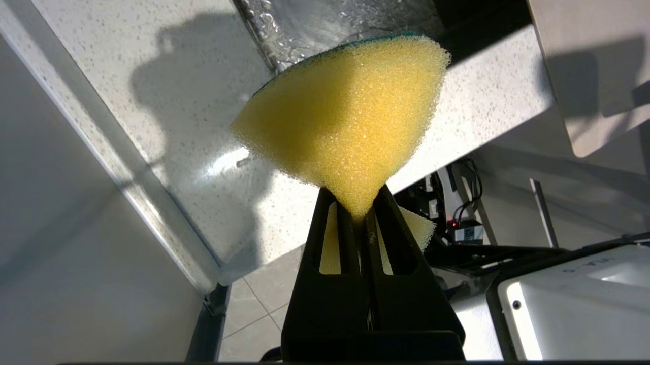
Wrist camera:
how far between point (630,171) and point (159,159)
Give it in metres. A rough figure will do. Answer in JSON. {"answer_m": 0.76}
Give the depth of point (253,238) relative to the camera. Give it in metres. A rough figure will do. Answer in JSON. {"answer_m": 0.37}
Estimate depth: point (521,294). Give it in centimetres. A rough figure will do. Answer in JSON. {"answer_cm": 41}
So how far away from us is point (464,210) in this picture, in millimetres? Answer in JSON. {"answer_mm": 1189}
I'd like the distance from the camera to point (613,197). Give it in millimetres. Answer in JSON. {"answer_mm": 666}
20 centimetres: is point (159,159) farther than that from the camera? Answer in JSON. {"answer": true}
